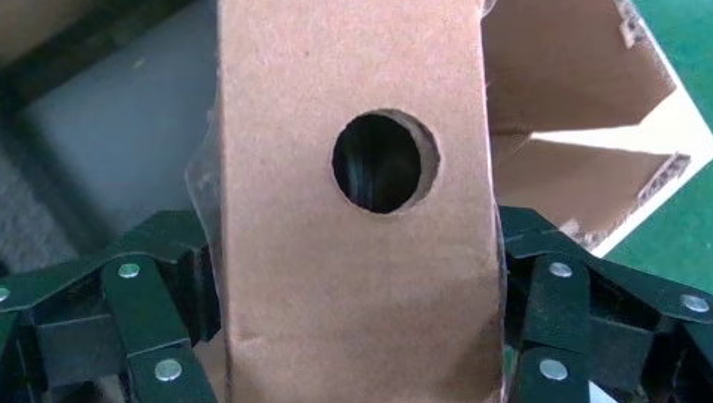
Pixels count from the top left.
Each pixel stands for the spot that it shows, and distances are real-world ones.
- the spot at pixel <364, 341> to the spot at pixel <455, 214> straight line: 1.1 in
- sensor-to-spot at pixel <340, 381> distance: 4.7 in
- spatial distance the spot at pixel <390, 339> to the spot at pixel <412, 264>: 0.6 in
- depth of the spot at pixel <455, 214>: 4.8 in
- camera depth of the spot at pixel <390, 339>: 4.7 in
